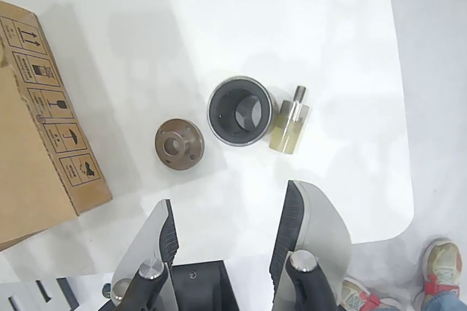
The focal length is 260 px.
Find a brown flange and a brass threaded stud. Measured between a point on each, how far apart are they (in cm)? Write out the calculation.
Brown flange: at (179, 144), depth: about 27.8 cm
Brass threaded stud: at (289, 131), depth: about 24.8 cm
Offset across the image: about 11.0 cm
Depth offset = 27.8 - 24.8 = 3.0 cm
Straight-line distance = sqrt(offset across the image^2 + depth offset^2) = sqrt(11.0^2 + 3.0^2) = 11.4 cm
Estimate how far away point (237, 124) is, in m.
0.26
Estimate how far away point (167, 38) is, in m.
0.27
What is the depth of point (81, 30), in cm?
29.5
